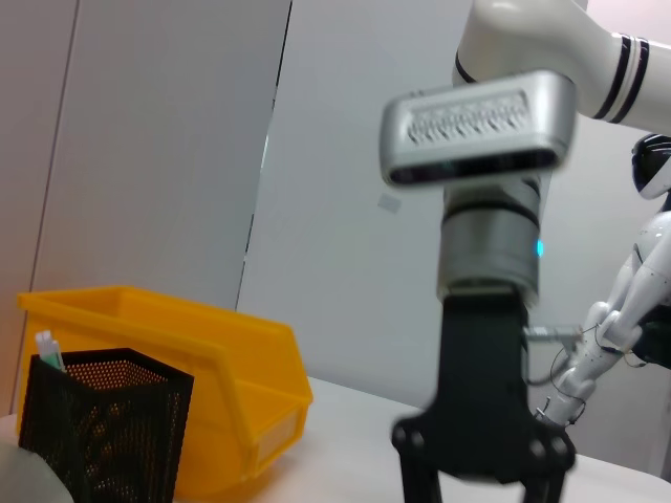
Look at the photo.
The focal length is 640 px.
Operator: What's the depth of the trash can @ (225, 367) in this frame?
Options: 214 millimeters | 461 millimeters
Robot: 461 millimeters
Operator: Compute the norm of the vector from the surface at (419, 42) to the pen holder @ (106, 434).
Options: 1392 millimeters | 1957 millimeters | 704 millimeters | 990 millimeters
Robot: 704 millimeters
Operator: checking depth order, the surface at (299, 20) or the pen holder @ (106, 434) nearer the camera?
Options: the surface at (299, 20) | the pen holder @ (106, 434)
Robot: the pen holder @ (106, 434)
Operator: Estimate depth: the surface at (171, 341).
Options: 716 millimeters | 311 millimeters | 472 millimeters | 205 millimeters
Robot: 472 millimeters
Operator: camera to the surface at (355, 208) distance pls
Options: 913 millimeters | 607 millimeters
Robot: 913 millimeters
